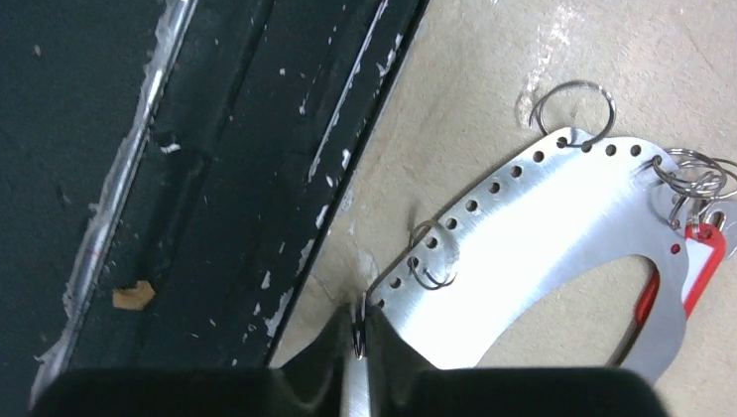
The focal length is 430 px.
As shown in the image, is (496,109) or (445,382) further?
(496,109)

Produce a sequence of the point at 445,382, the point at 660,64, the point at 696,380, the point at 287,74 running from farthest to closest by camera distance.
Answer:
the point at 696,380
the point at 660,64
the point at 287,74
the point at 445,382

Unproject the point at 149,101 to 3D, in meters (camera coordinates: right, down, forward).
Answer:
(-0.065, -0.031, 0.126)

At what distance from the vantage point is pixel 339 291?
0.493ft

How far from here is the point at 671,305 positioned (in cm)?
17.1

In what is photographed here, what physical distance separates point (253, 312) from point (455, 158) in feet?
0.285

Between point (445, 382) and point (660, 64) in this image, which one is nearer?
point (445, 382)

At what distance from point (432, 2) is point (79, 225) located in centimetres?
13.0

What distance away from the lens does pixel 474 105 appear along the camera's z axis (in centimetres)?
14.7

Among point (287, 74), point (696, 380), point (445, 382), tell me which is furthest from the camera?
point (696, 380)

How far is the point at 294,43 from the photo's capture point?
0.133 meters

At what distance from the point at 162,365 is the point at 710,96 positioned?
218 millimetres

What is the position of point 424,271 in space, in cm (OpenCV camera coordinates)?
(2.0, 2.2, 15.3)

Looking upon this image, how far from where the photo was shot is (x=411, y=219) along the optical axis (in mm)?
150

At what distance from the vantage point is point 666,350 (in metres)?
0.175

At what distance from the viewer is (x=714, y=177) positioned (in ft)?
0.540

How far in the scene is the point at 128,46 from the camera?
0.122m

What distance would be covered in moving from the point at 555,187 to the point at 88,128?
15.3cm

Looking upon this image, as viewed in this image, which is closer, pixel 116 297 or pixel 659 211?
pixel 116 297

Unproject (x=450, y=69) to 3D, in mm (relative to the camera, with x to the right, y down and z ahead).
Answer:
(27, -46, 144)

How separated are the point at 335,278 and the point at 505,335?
6.9cm

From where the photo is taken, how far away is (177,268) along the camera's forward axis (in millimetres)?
138

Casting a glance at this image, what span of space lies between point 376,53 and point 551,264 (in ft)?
0.323
